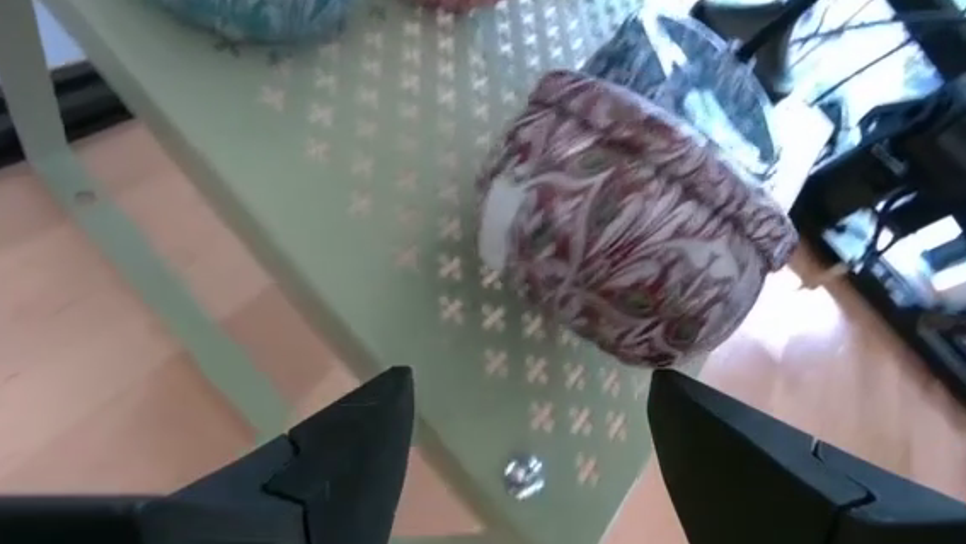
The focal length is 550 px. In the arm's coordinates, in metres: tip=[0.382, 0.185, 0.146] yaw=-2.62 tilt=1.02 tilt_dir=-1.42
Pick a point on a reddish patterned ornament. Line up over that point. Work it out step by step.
Reddish patterned ornament: at (636, 239)
Where the gripper would land: (498, 410)
Gap right in the image ≈ 0.005 m
Gap up in the image ≈ 0.021 m
Image right, in the arm's axes = (cos(yaw), sin(yaw)) = (cos(-2.62), sin(-2.62)) = (-0.867, -0.498)
Image up, in the arm's axes = (-sin(yaw), cos(yaw)) = (0.498, -0.867)
Move = gap right · image right + gap up · image up = 0.005 · (-0.867, -0.498) + 0.021 · (0.498, -0.867) = (0.006, -0.021) m
Target = tip + move = (0.382, 0.185) + (0.006, -0.021) = (0.388, 0.164) m
Length of the move = √(0.006² + (-0.021)²) = 0.022 m
Lined up before the move (within 0.02 m)? 0.022 ≥ 0.02, so no
